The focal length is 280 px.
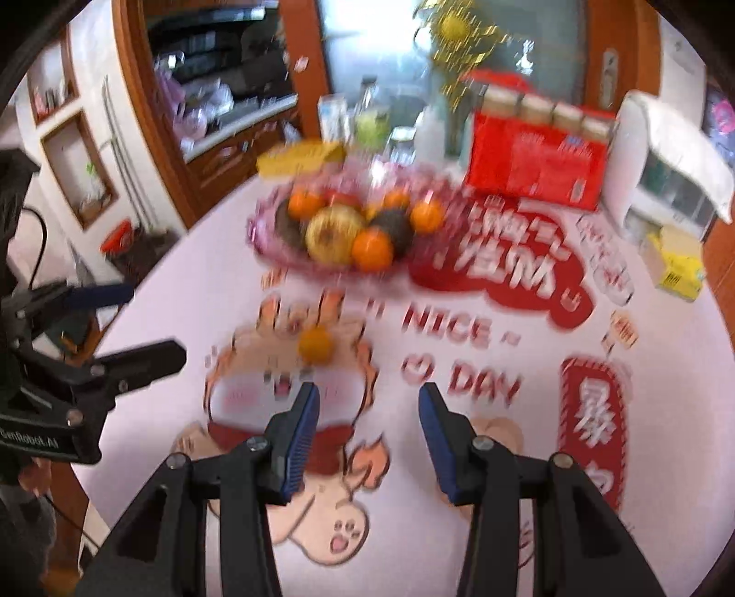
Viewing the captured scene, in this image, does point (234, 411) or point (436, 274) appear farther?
point (436, 274)

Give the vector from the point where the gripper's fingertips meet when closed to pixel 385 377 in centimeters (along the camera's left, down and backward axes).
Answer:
(-1.4, 1.9, -12.4)

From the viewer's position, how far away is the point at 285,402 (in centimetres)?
24.4

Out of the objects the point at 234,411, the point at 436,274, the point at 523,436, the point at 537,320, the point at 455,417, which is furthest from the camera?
the point at 436,274

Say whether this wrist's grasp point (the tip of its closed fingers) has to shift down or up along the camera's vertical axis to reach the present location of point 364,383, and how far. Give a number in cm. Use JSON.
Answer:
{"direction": "down", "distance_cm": 2.4}

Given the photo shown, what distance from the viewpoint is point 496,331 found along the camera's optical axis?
27.1cm

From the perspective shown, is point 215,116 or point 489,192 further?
point 215,116

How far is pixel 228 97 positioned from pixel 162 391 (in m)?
1.72

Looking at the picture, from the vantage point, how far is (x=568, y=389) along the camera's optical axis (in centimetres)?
22.1

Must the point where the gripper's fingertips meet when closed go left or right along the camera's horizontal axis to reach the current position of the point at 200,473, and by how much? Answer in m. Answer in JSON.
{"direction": "left", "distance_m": 0.048}

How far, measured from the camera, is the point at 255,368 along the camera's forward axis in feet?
0.88

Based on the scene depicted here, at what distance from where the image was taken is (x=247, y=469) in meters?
0.06

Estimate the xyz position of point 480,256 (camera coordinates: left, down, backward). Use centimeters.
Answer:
(-14.7, -7.8, -34.1)

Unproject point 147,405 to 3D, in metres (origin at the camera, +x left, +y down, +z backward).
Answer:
(0.263, 0.106, -0.245)

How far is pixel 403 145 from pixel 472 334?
1.471 feet

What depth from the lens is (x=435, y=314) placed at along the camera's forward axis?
291 mm

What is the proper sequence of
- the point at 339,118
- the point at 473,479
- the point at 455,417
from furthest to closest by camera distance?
the point at 339,118, the point at 455,417, the point at 473,479

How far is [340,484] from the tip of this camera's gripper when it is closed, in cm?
12.2

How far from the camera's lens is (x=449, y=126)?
1.724 ft

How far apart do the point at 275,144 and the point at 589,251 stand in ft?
5.91

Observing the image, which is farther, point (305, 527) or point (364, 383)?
point (364, 383)

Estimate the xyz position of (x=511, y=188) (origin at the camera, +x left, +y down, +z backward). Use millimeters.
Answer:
(-250, -223, -409)

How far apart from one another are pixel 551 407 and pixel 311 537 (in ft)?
0.78

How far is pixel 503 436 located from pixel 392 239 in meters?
0.23

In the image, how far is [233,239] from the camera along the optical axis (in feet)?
1.37

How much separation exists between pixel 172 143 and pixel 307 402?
1.29 m

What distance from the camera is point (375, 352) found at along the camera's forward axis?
27.0cm
